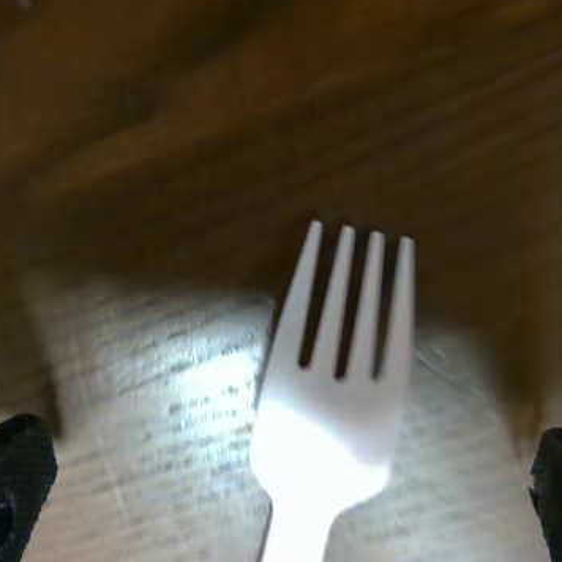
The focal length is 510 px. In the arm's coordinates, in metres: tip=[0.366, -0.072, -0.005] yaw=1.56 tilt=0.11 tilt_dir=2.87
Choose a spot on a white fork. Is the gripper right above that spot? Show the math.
White fork: pixel (329, 417)
Spot straight below the gripper: (287, 437)
Error right in the picture ≈ 0.009 m
Error up in the picture ≈ 0.005 m
Picture right, in the arm's axes = (cos(yaw), sin(yaw)) = (cos(1.56), sin(1.56)) = (0.011, 1.000)
Picture up, in the arm's axes = (-sin(yaw), cos(yaw)) = (-1.000, 0.011)
Move = error right * picture right + error up * picture up = 0.009 * (0.011, 1.000) + 0.005 * (-1.000, 0.011) = (-0.005, 0.009) m
Goal = tip + move = (0.366, -0.072) + (-0.005, 0.009) = (0.361, -0.063) m
Distance to move = sqrt((-0.005)^2 + 0.009^2) = 0.010 m
Lined up (within 0.02 m)? 0.010 < 0.02, so yes
